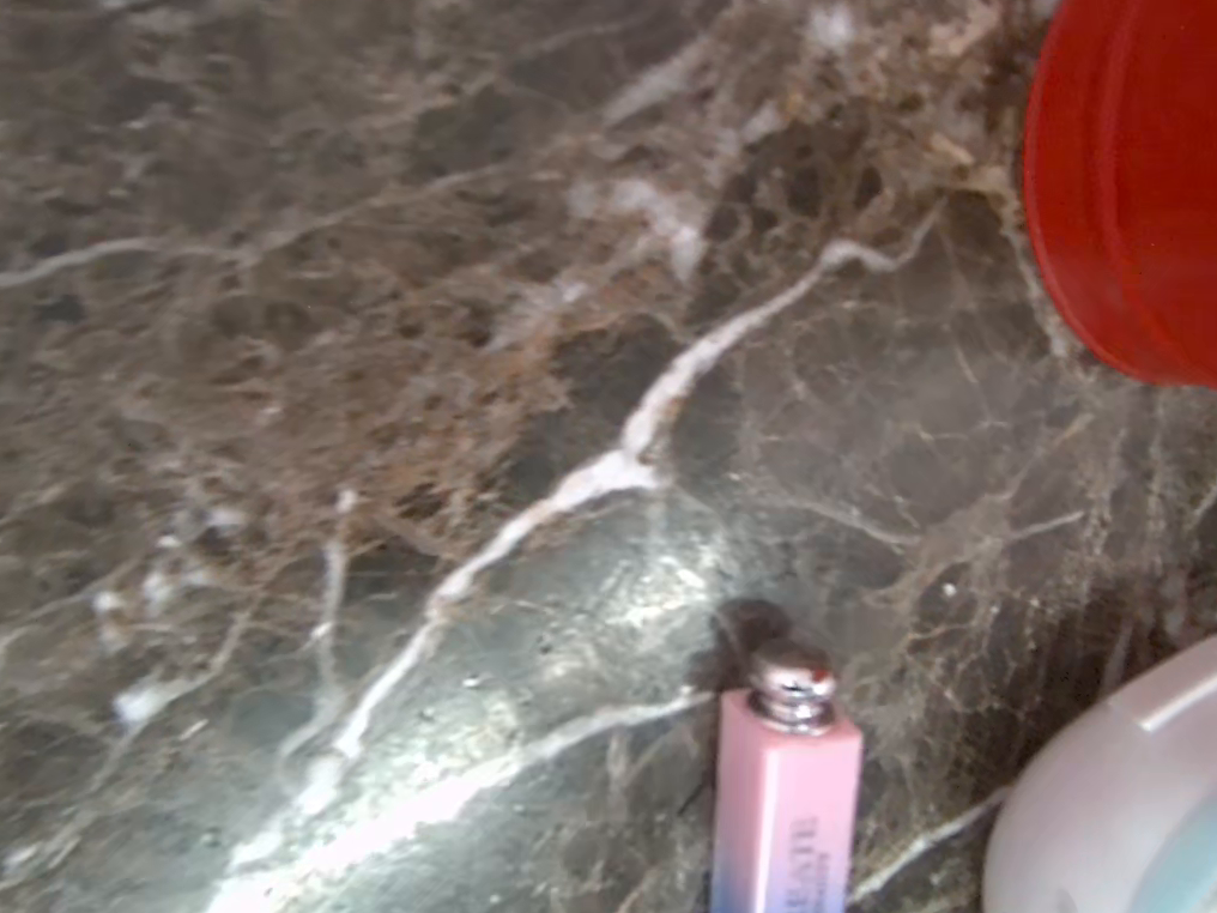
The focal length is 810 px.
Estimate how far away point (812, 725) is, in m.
0.145
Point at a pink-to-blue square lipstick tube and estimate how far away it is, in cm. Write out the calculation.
Pixel: (786, 733)
Endpoints: (714, 861), (847, 870)
Span in pixels = sqrt((847 - 714)**2 + (870 - 861)**2) = 133 px
Physical span ~ 2.4 cm
Distance = focal length * physical span / span in pixels = 810 * 2.4 / 133 = 14.6 cm
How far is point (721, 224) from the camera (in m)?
0.142
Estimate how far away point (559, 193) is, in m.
0.135
